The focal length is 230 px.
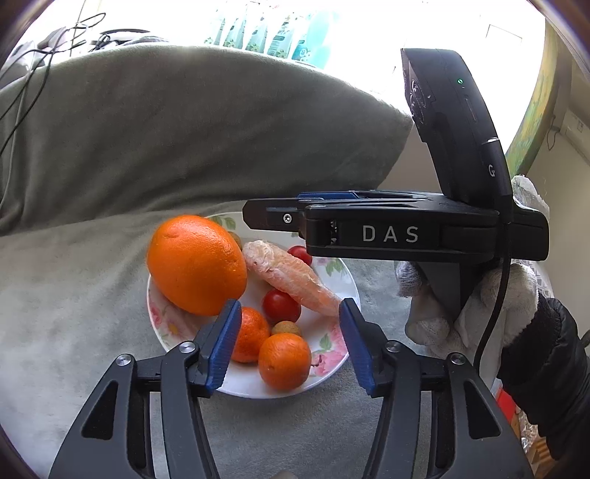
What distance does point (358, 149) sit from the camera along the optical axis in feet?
1.117

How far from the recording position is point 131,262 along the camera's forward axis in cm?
17.8

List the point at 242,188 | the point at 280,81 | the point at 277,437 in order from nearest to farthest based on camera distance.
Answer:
the point at 277,437
the point at 280,81
the point at 242,188

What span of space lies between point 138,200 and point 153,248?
167mm

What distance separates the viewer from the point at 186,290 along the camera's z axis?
128 mm

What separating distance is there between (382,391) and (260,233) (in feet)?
0.644

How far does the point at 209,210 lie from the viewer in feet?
0.849

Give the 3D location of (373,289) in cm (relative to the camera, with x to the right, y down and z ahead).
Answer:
(9.8, 5.3, 25.4)

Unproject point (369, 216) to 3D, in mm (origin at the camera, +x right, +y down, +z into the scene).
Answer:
(25, -9, 70)

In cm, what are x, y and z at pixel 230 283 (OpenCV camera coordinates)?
(-3.8, 2.4, 14.0)

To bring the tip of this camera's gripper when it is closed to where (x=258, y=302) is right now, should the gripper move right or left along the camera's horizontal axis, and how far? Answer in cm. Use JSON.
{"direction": "left", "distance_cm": 2.8}

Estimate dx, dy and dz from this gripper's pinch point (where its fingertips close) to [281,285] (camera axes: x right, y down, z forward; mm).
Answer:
(-6, -4, 41)

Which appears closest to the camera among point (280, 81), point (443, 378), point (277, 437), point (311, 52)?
point (443, 378)

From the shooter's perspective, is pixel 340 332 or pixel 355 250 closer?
pixel 355 250

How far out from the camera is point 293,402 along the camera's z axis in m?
0.141

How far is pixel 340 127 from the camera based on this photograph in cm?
29.8

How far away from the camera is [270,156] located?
0.290 m

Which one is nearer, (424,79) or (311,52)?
(424,79)

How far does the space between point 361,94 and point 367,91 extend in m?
0.024

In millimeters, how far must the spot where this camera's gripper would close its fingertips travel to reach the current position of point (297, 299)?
41

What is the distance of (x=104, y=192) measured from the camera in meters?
0.206

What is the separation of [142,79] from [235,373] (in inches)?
10.98

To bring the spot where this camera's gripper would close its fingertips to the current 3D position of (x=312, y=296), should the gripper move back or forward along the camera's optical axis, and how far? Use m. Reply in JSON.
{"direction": "forward", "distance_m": 0.038}

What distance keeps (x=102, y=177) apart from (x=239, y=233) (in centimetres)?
19.0

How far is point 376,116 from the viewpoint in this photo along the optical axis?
304 mm

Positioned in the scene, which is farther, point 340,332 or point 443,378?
point 340,332

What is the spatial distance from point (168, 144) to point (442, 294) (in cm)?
28.7
